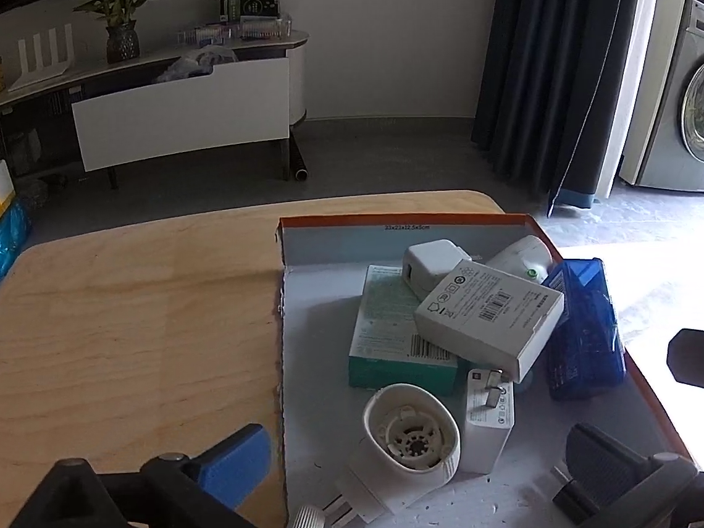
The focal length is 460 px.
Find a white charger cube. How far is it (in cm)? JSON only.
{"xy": [427, 262], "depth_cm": 28.8}
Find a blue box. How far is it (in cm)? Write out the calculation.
Pixel: (584, 351)
Edge pixels: (575, 259), (589, 396)
Size in pixels = sqrt((589 - 575)**2 + (396 - 259)**2) = 138 px
True size ~ 8.4 cm
Distance from the camera = focal length * true size / size in pixels = 460 * 8.4 / 138 = 28.0 cm
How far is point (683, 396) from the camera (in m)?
0.848
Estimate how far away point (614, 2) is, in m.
0.909
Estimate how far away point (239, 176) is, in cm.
132.0
